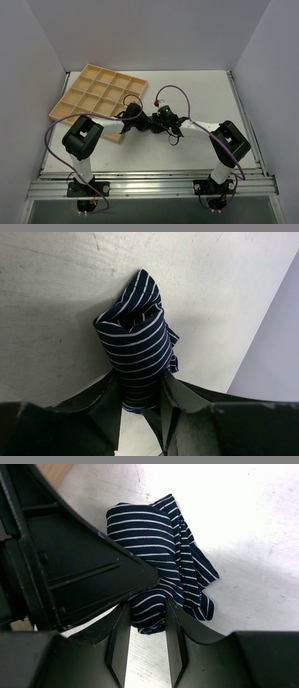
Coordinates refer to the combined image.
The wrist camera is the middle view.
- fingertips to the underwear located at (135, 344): 1.8 inches
